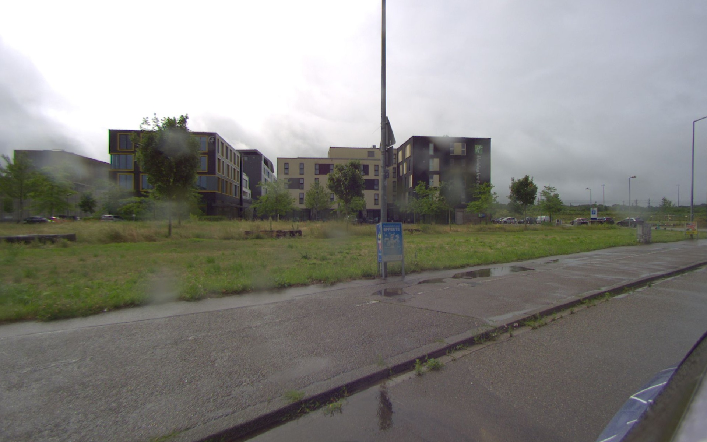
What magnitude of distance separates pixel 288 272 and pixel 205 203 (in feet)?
202

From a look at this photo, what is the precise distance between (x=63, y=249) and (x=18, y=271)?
7.11m

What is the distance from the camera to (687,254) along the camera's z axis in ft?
46.2

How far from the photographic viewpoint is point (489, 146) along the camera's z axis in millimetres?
70928

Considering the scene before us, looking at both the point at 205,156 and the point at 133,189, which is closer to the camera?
the point at 133,189

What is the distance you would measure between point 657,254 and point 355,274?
13144 mm

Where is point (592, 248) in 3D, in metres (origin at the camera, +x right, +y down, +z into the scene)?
(10.83, 1.34, 16.23)

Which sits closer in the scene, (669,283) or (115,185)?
(669,283)

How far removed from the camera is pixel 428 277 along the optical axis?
8.56 meters

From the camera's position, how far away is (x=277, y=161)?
250 ft

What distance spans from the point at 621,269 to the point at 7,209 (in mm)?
82937

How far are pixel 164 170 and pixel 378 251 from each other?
14970mm

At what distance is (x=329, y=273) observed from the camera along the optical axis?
335 inches

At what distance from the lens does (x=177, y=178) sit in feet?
64.7

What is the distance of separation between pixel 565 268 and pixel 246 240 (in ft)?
49.8

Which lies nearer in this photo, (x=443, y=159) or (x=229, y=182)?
(x=443, y=159)

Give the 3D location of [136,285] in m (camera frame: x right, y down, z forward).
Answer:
(-3.79, 1.17, 6.52)

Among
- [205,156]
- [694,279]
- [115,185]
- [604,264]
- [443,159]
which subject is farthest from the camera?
[443,159]

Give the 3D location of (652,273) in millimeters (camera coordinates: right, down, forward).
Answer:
(7749, 1380, 9320)

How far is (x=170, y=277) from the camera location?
7713mm

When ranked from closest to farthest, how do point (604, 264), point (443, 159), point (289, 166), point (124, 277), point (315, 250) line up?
point (124, 277), point (604, 264), point (315, 250), point (443, 159), point (289, 166)

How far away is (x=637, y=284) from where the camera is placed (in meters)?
8.17

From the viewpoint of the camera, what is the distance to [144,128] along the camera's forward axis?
62.0 ft
